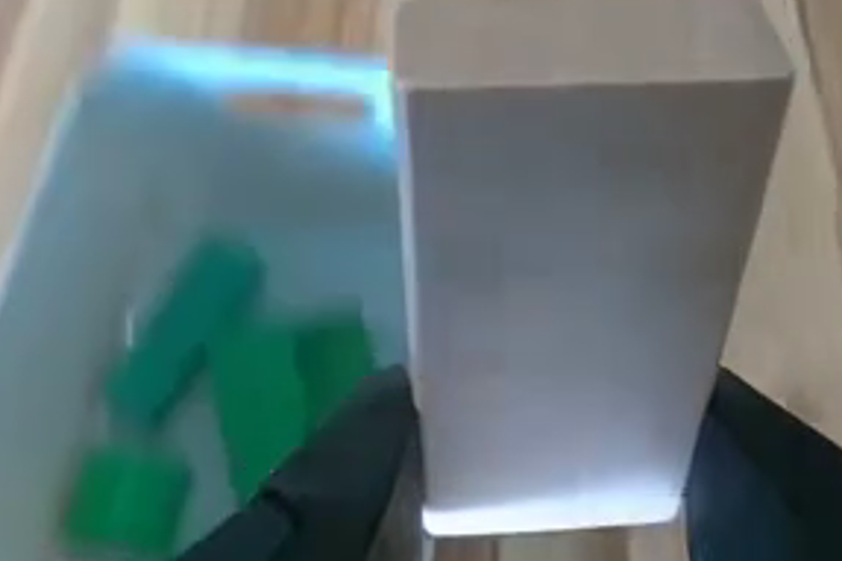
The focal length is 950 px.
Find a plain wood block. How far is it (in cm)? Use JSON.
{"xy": [591, 104], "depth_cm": 7.0}
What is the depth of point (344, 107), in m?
0.342
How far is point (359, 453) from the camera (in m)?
0.082
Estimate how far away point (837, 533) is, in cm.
7.0
